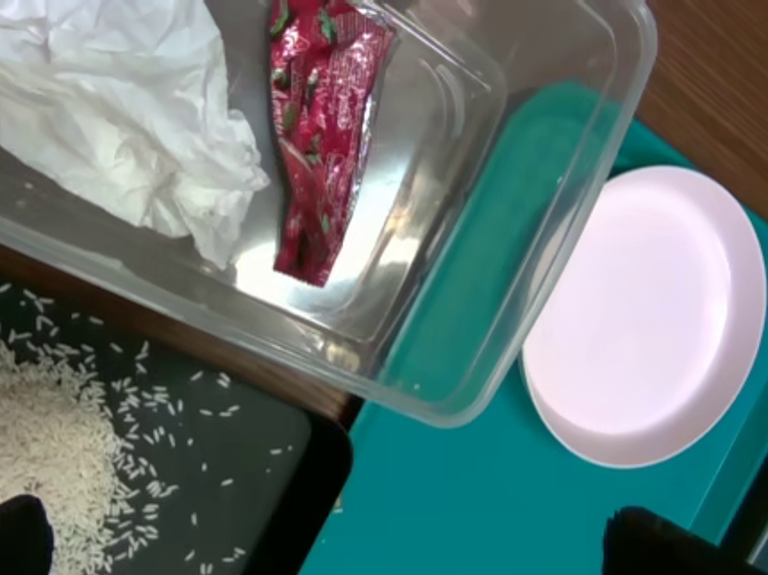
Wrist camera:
Prompt: State whether the white tissue at pixel [88, 81] appears left or right of the gripper.
Response: left

Prompt: What vertical correction in the tool frame aligns the tool tip with the white tissue at pixel [88, 81] (inches)?
Response: 2.3 inches up

Prompt: If the gripper moves 4 inches in the direction it points, is it still short of the white tissue at pixel [88, 81], or not?
Response: yes

